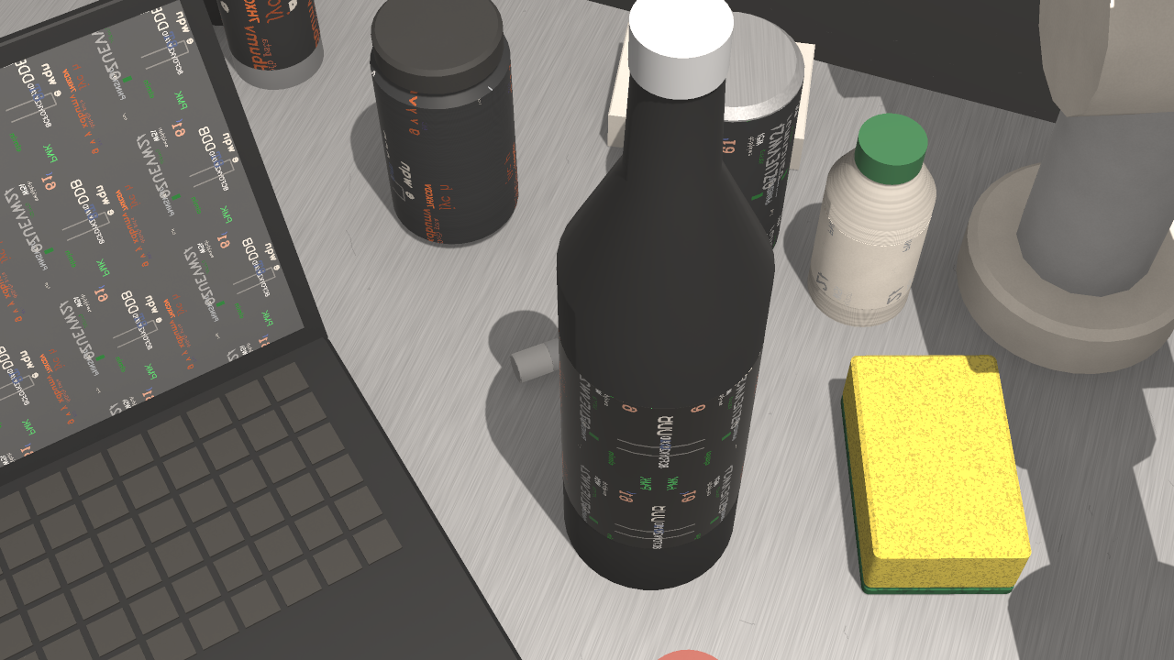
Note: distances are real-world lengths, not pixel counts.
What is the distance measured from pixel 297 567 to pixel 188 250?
14.6 cm

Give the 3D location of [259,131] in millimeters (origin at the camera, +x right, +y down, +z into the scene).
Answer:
(-173, -105, 823)

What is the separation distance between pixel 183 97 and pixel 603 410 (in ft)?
0.762

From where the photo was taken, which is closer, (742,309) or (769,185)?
(742,309)

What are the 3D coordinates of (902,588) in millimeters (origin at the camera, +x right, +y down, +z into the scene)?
(135, 111, 668)

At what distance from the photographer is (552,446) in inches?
28.12

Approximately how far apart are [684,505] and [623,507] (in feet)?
0.080

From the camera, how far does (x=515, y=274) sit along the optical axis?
77.0cm

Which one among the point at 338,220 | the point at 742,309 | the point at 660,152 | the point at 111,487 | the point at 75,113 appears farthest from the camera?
the point at 338,220

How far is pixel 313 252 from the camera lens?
0.778 meters

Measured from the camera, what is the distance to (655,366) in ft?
1.731

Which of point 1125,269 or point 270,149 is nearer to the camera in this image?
point 1125,269

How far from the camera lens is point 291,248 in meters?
0.706

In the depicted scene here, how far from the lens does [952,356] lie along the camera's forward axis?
697mm

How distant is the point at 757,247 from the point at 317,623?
261 millimetres

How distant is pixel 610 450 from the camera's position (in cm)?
58.4

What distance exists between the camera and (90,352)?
2.234ft

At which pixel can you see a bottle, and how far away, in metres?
[661, 317], 0.513 metres
